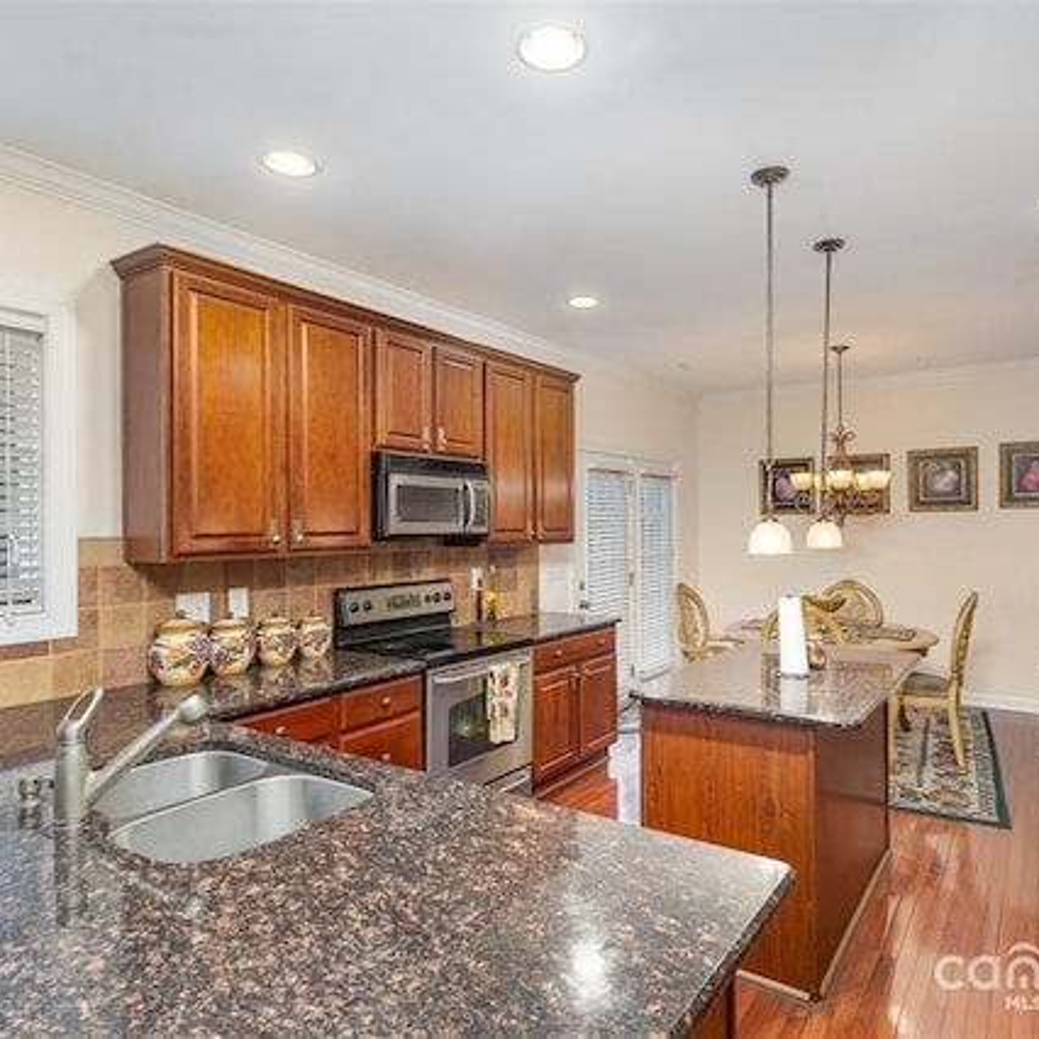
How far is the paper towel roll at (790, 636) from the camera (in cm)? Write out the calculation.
Edges: (789, 595), (794, 678)
Actual size ≈ 30.9 cm
Size in the image = √((794 - 789)² + (678 - 595)²) = 83 px
Focal length ≈ 730 px
Depth = focal length · actual size / size in the image = 730 · 30.9 / 83 = 271.8 cm
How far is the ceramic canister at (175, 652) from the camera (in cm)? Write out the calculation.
Edges: (179, 615), (179, 688)
Actual size ≈ 26.0 cm
Size in the image = 688 - 615 = 73 px
Depth = focal length · actual size / size in the image = 730 · 26.0 / 73 = 260.0 cm
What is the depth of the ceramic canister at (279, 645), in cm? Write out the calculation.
Edges: (276, 617), (276, 668)
Actual size ≈ 20.1 cm
Size in the image = 668 - 617 = 51 px
Depth = focal length · actual size / size in the image = 730 · 20.1 / 51 = 287.7 cm
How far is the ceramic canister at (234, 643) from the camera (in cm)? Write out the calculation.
Edges: (231, 618), (231, 676)
Actual size ≈ 21.8 cm
Size in the image = 676 - 618 = 58 px
Depth = focal length · actual size / size in the image = 730 · 21.8 / 58 = 274.4 cm
